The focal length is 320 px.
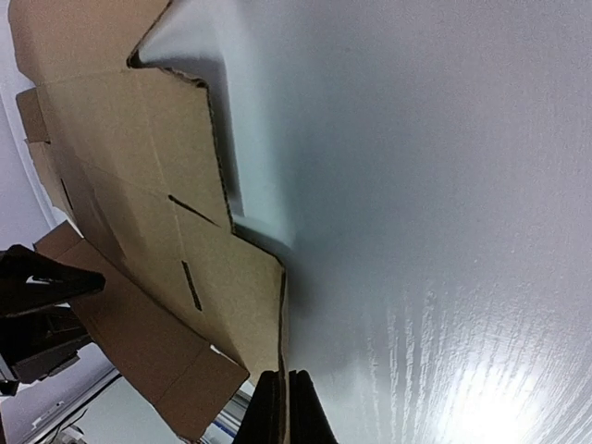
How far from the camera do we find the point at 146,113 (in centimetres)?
9.4

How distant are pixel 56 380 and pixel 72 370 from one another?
0.160 ft

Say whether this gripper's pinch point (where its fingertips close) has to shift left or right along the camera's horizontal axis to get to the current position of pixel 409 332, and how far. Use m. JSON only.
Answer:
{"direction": "right", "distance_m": 0.031}

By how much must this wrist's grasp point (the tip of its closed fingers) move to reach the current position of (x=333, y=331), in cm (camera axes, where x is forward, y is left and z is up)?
(0.0, -1.4, 1.9)

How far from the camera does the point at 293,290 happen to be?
0.309 feet

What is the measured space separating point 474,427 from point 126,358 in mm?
169

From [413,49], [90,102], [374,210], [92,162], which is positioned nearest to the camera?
[413,49]

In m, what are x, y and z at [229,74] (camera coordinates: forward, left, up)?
(0.067, 0.014, 0.034)

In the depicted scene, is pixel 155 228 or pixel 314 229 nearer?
pixel 314 229

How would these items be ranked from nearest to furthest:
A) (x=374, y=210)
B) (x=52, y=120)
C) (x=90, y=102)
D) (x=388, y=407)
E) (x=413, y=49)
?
(x=413, y=49) < (x=374, y=210) < (x=388, y=407) < (x=90, y=102) < (x=52, y=120)

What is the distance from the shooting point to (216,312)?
13.3 centimetres

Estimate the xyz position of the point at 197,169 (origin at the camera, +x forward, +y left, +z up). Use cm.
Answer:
(9.0, 2.7, 1.6)

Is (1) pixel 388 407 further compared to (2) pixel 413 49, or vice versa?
(1) pixel 388 407

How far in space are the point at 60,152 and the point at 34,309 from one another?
0.122 meters

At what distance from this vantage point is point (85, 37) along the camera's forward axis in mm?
99

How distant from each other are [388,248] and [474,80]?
0.038 meters

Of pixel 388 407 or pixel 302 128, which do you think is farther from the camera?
pixel 388 407

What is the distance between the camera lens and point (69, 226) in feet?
0.878

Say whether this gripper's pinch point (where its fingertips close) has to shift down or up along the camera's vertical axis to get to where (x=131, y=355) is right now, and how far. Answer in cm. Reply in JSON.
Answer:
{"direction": "down", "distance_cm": 2.3}

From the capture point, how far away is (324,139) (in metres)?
0.062

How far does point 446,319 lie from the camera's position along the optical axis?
0.212 ft

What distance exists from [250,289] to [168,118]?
0.199 feet

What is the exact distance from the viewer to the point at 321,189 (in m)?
0.069

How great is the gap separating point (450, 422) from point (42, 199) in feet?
2.007

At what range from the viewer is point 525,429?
0.063 m

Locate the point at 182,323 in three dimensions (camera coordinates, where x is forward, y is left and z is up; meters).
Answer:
(0.173, 0.062, -0.059)

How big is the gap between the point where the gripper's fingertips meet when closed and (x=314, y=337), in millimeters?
18
